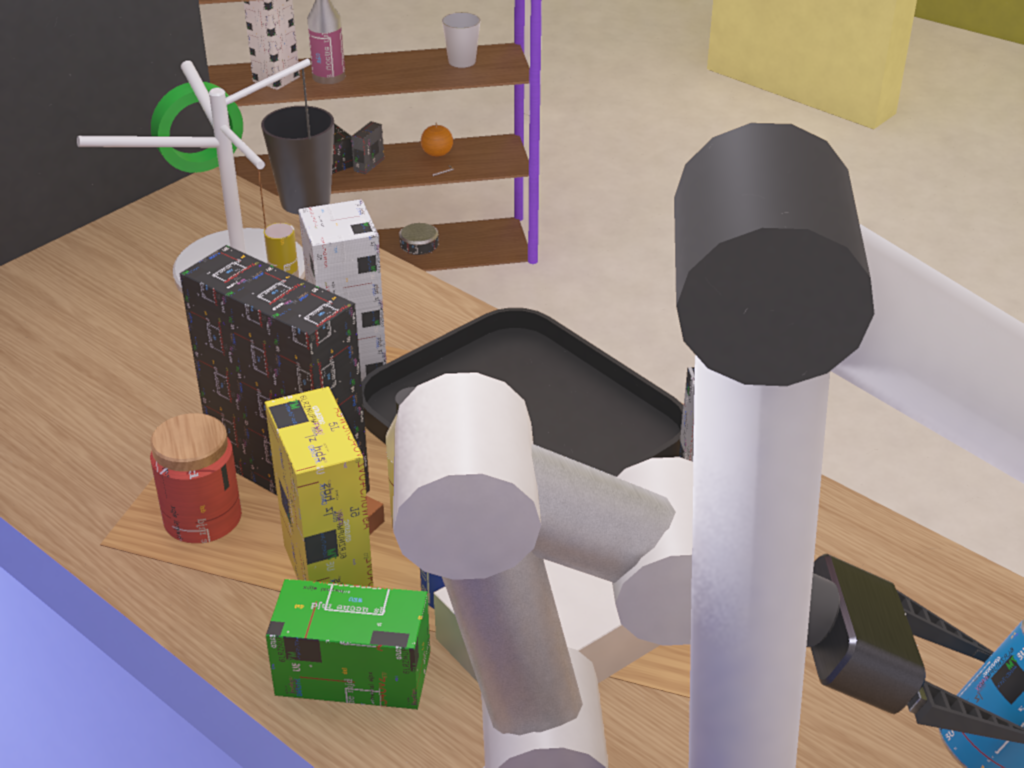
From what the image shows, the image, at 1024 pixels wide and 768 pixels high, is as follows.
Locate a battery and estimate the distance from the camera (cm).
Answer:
(281, 247), 156.7 cm

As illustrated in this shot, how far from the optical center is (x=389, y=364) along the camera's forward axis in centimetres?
153.4

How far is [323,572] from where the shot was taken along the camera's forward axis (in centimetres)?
125.6

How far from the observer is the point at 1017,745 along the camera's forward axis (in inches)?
40.44

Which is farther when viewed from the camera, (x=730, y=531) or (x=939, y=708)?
(x=939, y=708)

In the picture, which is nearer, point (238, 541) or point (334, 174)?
point (238, 541)

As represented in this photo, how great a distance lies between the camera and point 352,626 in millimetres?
1182

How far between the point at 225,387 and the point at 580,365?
1.310 ft

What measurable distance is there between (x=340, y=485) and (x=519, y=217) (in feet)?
7.03

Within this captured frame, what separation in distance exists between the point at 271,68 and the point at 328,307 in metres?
1.69

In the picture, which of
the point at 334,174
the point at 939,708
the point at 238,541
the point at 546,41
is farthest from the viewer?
the point at 546,41

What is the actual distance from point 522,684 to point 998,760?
35.3 cm

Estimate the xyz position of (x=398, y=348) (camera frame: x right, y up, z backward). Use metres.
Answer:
(-0.125, 0.039, -1.601)

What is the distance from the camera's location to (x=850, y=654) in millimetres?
962

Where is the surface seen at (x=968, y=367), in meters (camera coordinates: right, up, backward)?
(0.200, 0.007, -0.640)

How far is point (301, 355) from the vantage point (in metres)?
1.27

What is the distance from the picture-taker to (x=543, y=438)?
4.845 ft

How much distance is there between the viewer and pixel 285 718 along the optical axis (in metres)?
1.20
